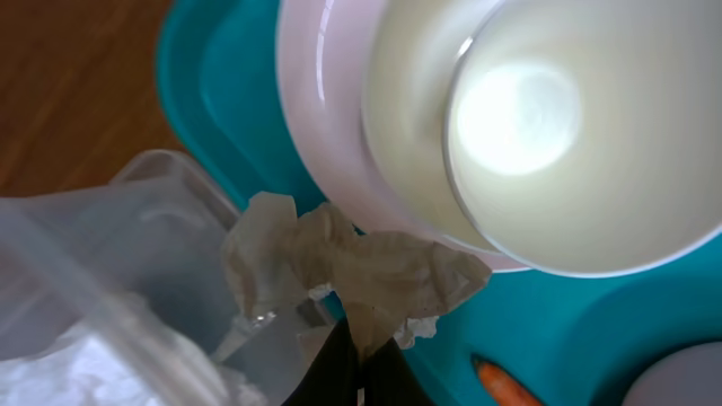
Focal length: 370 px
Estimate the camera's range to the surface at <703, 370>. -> 16.8 centimeters
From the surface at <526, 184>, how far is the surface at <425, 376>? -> 12.6 centimeters
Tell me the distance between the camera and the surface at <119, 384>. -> 18.6 centimeters
